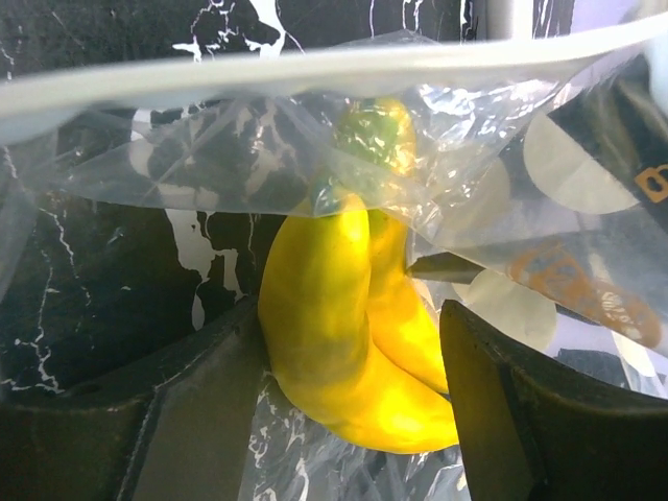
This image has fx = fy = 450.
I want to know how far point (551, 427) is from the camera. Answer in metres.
Point (551, 427) sits about 0.063m away.
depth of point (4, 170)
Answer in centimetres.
Looks like 8.6cm.
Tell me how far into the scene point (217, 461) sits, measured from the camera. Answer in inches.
Approximately 4.0in.
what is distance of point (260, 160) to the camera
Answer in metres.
The depth is 0.134m.
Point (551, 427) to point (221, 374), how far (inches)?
I get 2.8in.
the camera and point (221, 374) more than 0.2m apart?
nope
